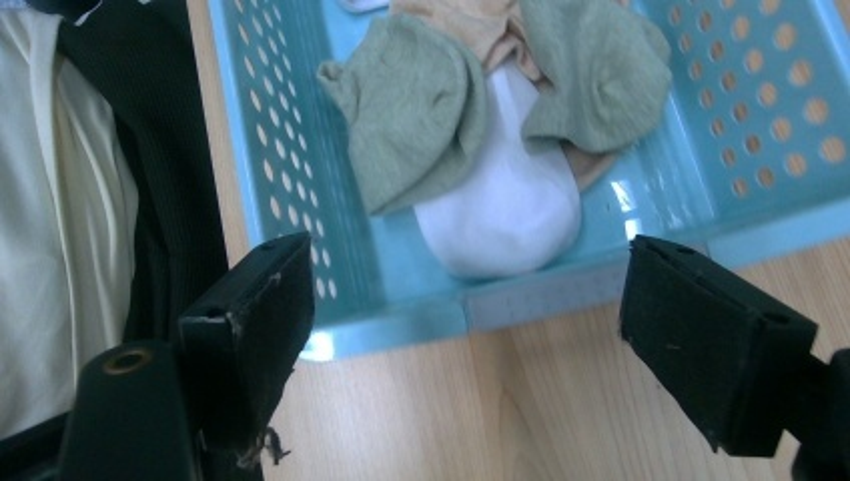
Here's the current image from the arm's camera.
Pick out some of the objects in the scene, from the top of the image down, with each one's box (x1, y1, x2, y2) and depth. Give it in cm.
1. blue plastic basket: [210, 0, 850, 361]; 18.8 cm
2. black garment: [58, 0, 227, 341]; 27.5 cm
3. green sock: [519, 0, 672, 152]; 19.9 cm
4. white garment: [0, 10, 138, 439]; 24.0 cm
5. green sock: [319, 14, 487, 214]; 19.6 cm
6. white garment: [415, 62, 581, 279]; 20.3 cm
7. beige sock: [561, 142, 619, 192]; 21.4 cm

